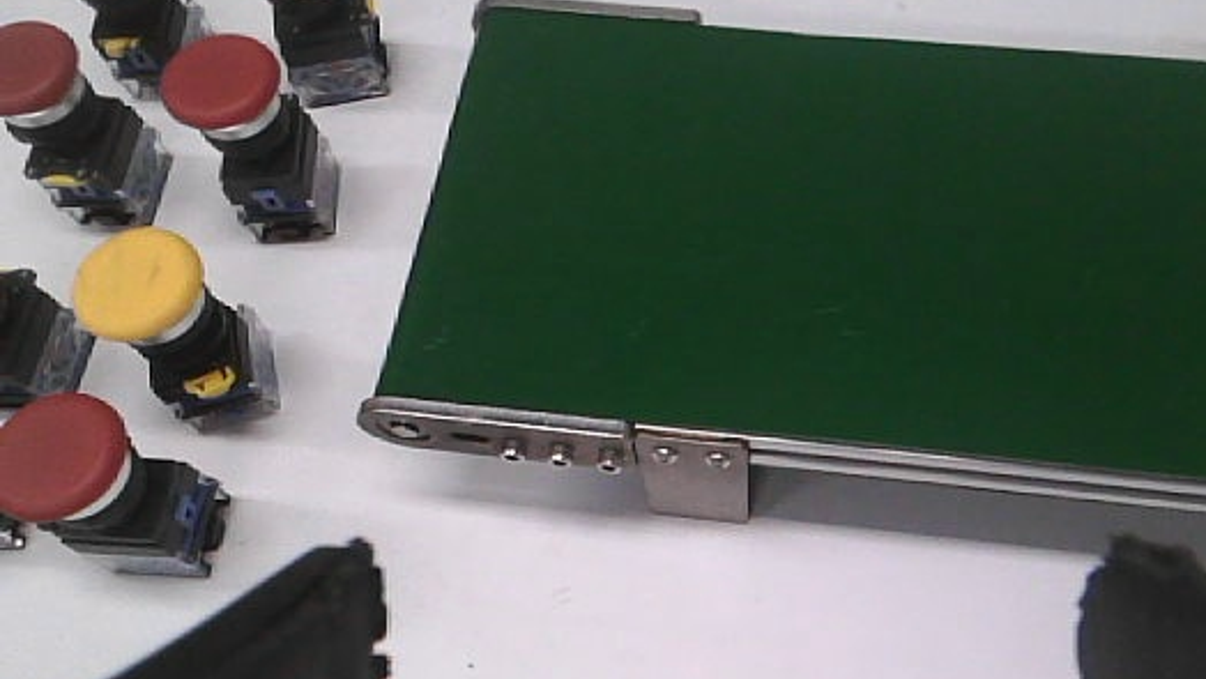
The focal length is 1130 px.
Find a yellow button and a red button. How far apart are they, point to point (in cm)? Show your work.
Yellow button: pixel (141, 281), depth ≈ 34.1 cm
Red button: pixel (63, 445), depth ≈ 31.8 cm
Offset across the image ≈ 4.8 cm
Depth offset = 34.1 - 31.8 = 2.3 cm
Total distance = √(offset across the image² + depth offset²) = √(4.8² + 2.3²) = 5.3 cm
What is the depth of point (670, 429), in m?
0.32
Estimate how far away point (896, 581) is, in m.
0.37
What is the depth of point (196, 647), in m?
0.09
